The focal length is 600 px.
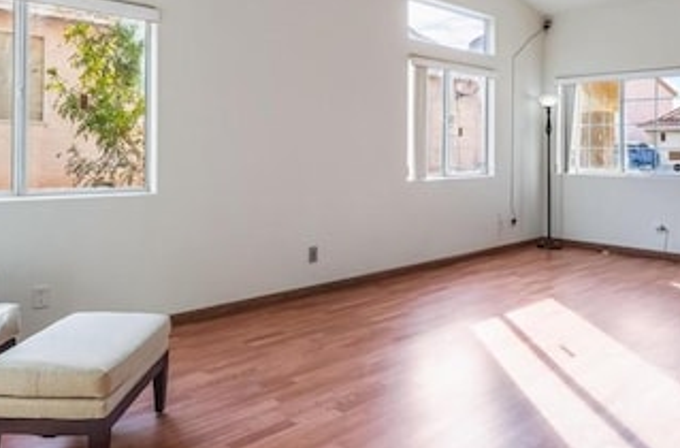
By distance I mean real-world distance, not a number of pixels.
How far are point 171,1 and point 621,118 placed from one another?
528 centimetres

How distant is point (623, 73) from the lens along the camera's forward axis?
660 cm

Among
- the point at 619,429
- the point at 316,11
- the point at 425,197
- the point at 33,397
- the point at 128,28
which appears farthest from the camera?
the point at 425,197

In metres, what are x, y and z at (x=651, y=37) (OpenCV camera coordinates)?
(3.43, -2.06, 6.34)

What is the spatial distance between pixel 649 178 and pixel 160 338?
5795 mm

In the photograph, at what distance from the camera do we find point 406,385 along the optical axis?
320 cm

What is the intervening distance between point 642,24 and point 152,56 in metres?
5.35

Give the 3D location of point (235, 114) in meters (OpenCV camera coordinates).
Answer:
(-0.77, -0.82, 4.36)

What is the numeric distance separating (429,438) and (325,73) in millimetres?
3183

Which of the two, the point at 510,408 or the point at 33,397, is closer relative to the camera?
the point at 33,397

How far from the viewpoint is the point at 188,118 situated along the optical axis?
4110 mm

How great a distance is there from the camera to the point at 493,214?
22.3 feet

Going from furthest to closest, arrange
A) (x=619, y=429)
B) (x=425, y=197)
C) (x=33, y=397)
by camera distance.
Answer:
1. (x=425, y=197)
2. (x=619, y=429)
3. (x=33, y=397)

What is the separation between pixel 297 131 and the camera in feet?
15.6

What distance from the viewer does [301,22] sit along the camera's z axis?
4694mm

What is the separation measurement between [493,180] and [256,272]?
329 cm

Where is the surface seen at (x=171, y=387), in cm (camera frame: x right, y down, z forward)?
(-87, 83, 320)

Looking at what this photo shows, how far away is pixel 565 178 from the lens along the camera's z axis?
23.9 feet

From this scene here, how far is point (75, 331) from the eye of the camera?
8.33 ft

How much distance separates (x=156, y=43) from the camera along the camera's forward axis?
3918 mm

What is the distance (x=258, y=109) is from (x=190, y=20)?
816mm

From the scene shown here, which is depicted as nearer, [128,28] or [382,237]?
[128,28]

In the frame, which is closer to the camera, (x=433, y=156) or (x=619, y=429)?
(x=619, y=429)
